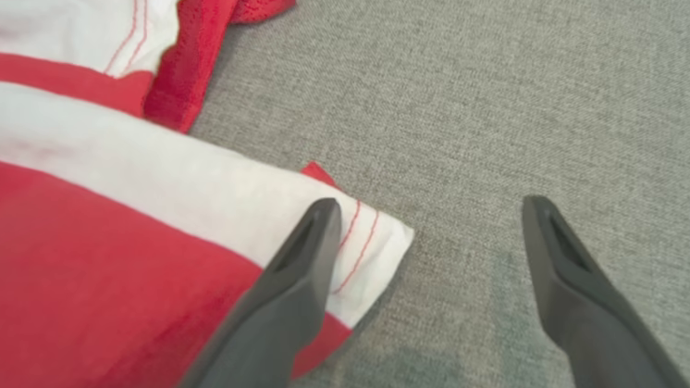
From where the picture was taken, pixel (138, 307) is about 10.0 centimetres away.
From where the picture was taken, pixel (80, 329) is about 10.2 centimetres away.
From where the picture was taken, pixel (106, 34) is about 14.4 centimetres away.
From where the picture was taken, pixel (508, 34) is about 15.9 centimetres away.
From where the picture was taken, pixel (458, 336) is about 12.8 centimetres away.
